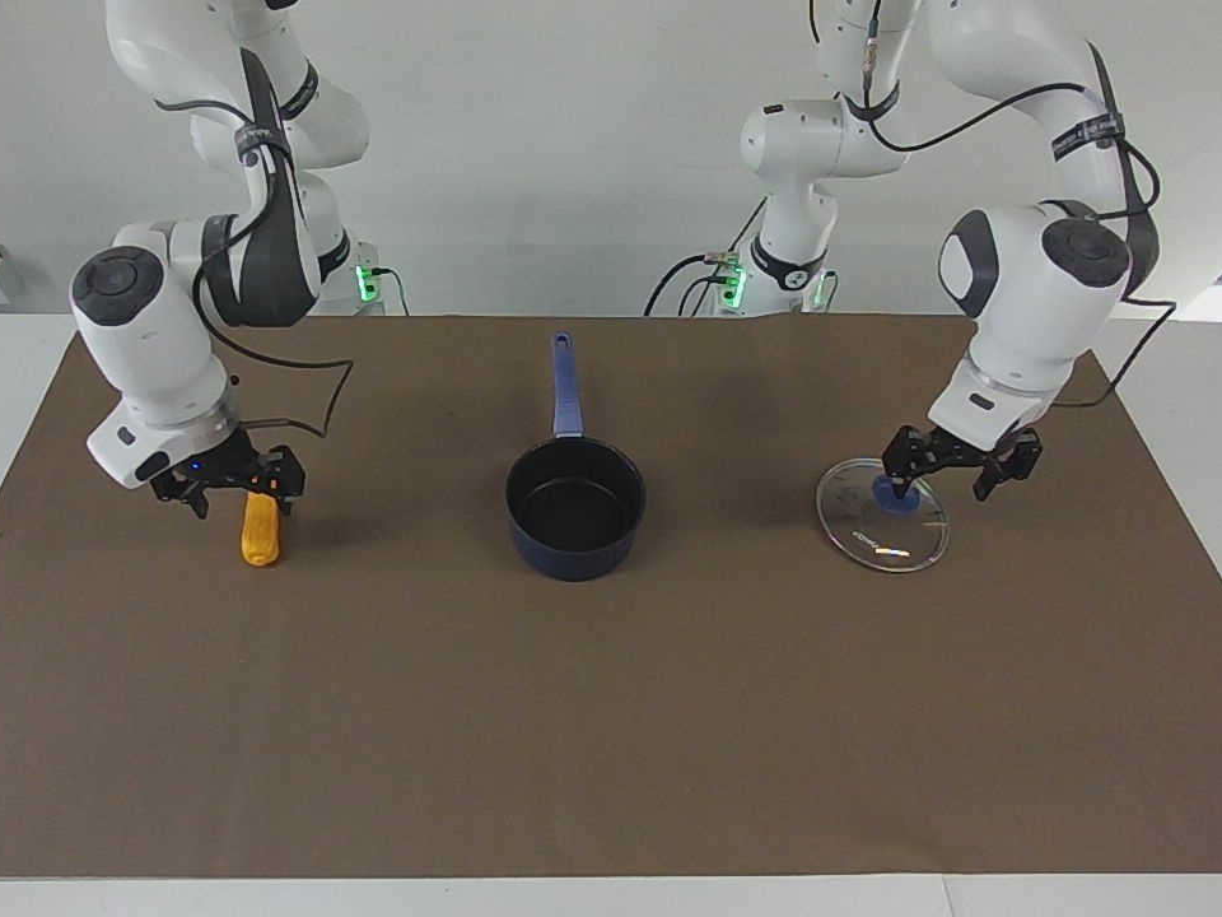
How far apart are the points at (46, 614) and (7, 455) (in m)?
0.274
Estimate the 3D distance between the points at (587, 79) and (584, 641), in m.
1.194
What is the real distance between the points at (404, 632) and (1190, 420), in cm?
116.4
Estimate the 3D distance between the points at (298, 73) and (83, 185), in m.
1.019
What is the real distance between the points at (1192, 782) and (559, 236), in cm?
154.0
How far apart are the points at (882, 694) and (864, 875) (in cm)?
19.5
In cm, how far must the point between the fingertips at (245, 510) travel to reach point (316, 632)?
16.7
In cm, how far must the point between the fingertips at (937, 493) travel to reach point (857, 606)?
16.8
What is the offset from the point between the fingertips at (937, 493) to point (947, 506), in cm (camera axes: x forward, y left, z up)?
15.0, -9.1, -2.4
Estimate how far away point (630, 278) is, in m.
2.021
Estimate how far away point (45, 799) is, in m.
0.812
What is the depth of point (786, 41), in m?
1.530
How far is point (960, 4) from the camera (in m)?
0.729
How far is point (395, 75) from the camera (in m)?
1.570
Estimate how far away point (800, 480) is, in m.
1.063
